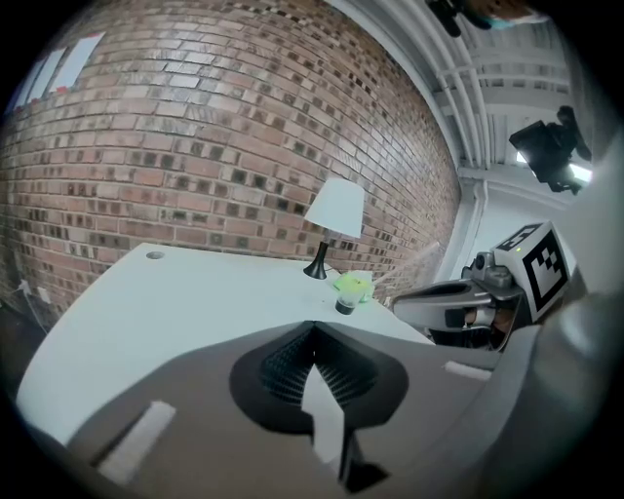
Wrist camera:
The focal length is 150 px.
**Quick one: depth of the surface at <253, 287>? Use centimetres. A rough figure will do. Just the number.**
37

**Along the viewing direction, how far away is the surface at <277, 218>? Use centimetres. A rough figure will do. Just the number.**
58

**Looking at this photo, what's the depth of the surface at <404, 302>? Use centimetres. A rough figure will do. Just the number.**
14

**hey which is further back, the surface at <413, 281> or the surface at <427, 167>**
surface at <413, 281>

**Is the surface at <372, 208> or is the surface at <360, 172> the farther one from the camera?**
surface at <372, 208>

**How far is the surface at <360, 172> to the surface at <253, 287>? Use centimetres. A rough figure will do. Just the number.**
73

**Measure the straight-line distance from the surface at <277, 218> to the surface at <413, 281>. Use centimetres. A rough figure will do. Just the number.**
192

